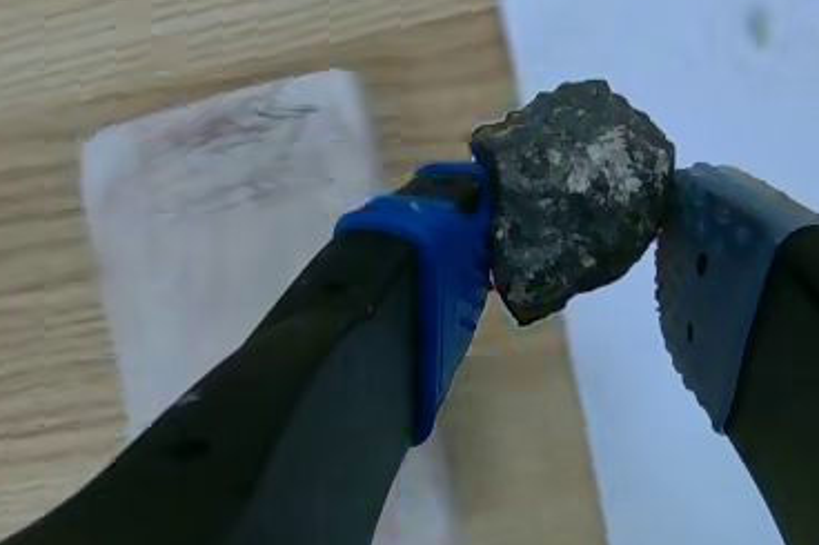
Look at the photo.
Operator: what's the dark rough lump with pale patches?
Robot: a rock
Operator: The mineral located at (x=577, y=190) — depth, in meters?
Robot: 0.115
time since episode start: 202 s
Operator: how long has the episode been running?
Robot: 202 s
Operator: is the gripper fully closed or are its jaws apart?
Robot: jaws apart, partly open
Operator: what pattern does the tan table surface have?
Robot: wood grain
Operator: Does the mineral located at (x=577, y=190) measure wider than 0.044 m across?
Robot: No
